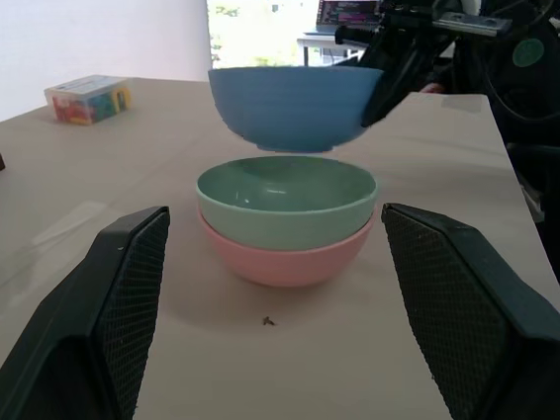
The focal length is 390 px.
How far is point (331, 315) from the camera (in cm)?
25.9
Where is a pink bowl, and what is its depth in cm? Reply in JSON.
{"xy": [266, 267], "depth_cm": 24.8}
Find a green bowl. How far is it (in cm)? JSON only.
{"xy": [275, 203], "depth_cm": 34.0}
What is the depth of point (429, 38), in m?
0.271
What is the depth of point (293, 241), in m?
0.236
